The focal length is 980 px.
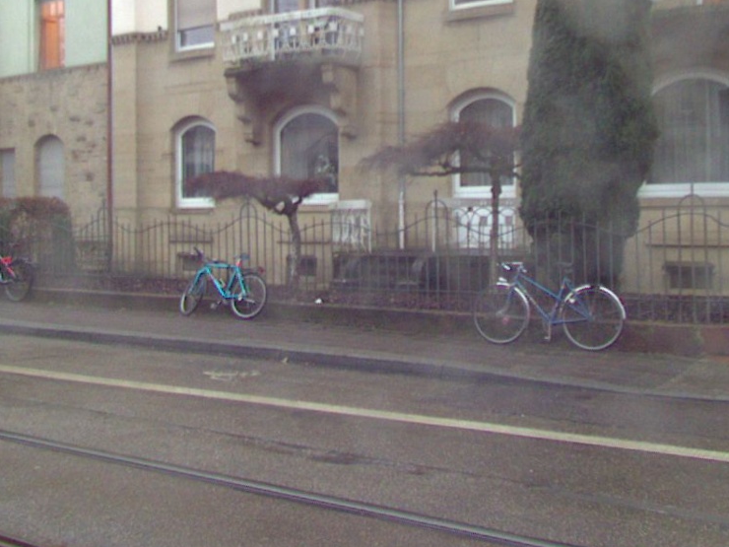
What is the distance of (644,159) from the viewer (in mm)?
11777

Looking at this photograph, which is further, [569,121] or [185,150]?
[185,150]

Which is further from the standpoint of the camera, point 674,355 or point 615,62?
point 615,62

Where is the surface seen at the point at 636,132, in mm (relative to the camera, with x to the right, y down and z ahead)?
(3122, -1588, 11576)

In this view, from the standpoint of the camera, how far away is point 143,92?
913 inches

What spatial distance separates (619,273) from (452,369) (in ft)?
10.1

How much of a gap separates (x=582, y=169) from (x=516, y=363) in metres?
2.53

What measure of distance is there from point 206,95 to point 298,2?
3.39 meters

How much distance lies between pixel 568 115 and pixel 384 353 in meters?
3.54

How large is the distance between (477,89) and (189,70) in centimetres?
746

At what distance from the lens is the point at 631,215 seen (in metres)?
11.9

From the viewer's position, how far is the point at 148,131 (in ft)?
76.3

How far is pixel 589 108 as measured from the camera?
11693 millimetres

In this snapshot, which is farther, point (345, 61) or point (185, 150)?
point (185, 150)

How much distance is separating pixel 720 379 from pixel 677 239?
6.46 metres

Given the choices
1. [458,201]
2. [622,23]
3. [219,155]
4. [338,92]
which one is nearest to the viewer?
[622,23]

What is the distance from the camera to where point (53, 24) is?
26662 mm

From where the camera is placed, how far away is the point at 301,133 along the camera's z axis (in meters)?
21.5

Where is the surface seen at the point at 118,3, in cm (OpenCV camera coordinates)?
(-603, -642, 2330)

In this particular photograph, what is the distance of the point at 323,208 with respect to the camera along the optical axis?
2007 centimetres

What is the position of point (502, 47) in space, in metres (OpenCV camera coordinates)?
(2.56, -4.08, 18.30)

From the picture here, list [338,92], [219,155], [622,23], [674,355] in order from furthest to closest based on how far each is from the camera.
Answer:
1. [219,155]
2. [338,92]
3. [622,23]
4. [674,355]

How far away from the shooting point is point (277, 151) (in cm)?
2103
